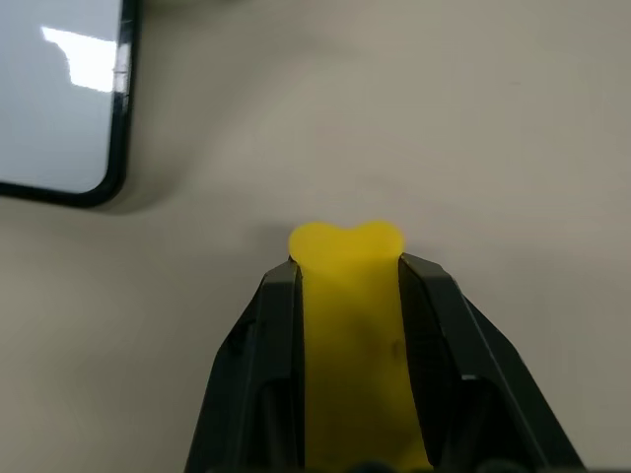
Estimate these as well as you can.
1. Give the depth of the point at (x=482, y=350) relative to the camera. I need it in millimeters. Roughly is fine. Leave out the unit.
64
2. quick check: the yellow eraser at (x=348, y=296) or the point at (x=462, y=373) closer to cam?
point at (x=462, y=373)
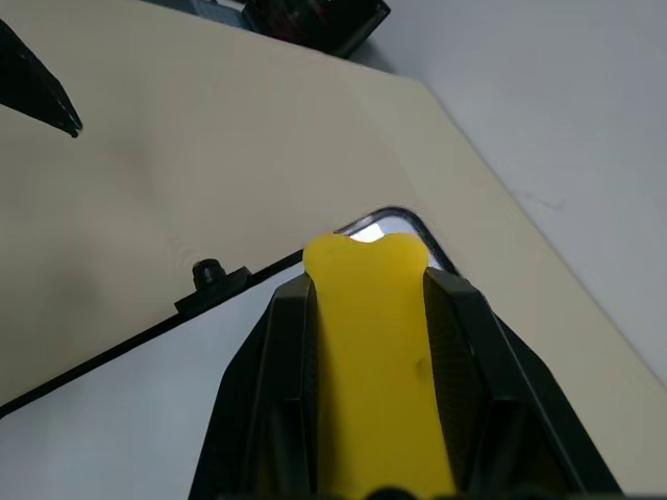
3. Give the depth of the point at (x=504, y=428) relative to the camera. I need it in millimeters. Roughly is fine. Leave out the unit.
62
